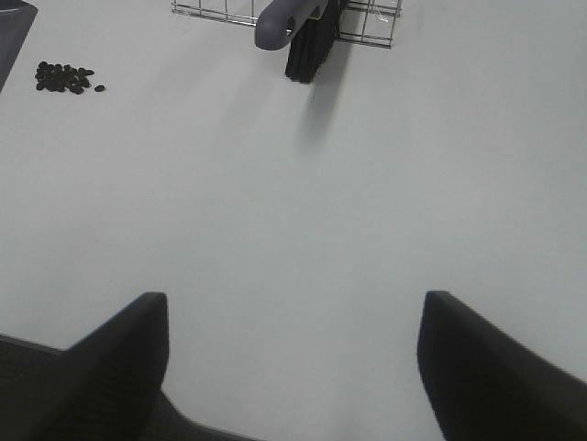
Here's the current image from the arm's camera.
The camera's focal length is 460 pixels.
Find the distance between the spot at pixel (274, 164) and the camera. Roughly is fine. Reply in plain English.
Approximately 461 mm.

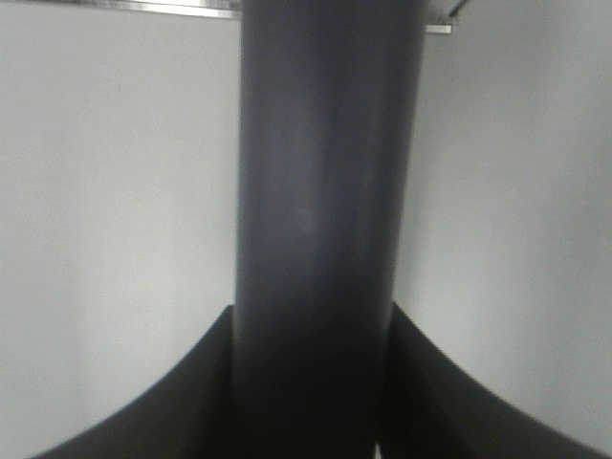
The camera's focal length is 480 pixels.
Find the distance between the spot at pixel (593, 295) and the camera. Roughly is fine. Reply in plain English.
Approximately 220 mm.

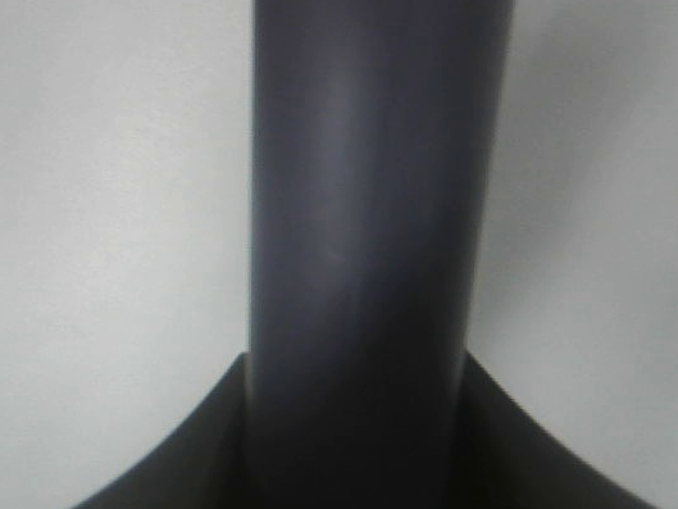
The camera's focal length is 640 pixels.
Find the distance between the spot at pixel (199, 228) and the camera. Roughly is fine. Reply in plain English.
Approximately 220 mm.

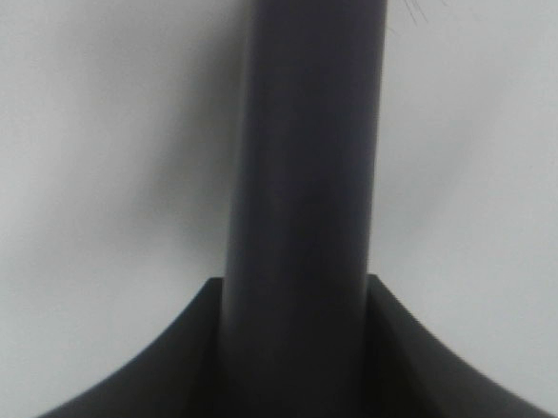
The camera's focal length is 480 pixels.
Find the distance between the spot at pixel (51, 219) and the camera. Roughly is fine. Reply in plain English.
Approximately 159 mm.

